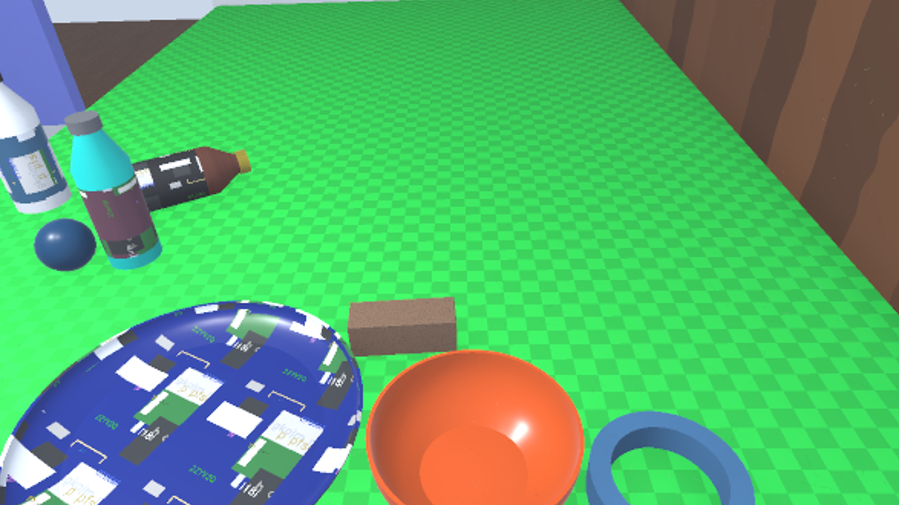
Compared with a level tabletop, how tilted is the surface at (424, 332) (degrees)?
About 90 degrees
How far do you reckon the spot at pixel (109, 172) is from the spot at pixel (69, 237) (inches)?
About 3.6 inches
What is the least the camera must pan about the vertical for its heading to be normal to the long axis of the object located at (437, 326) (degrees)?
About 3 degrees
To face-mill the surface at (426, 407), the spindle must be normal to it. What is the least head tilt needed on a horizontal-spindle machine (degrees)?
About 45 degrees
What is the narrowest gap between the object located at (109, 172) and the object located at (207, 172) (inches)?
About 1.5 inches
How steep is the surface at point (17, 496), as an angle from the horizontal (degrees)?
About 34 degrees
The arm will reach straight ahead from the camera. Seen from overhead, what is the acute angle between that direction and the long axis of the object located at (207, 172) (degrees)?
About 60 degrees
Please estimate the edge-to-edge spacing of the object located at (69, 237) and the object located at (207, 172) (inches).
About 2.4 inches
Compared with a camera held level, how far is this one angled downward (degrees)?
About 36 degrees
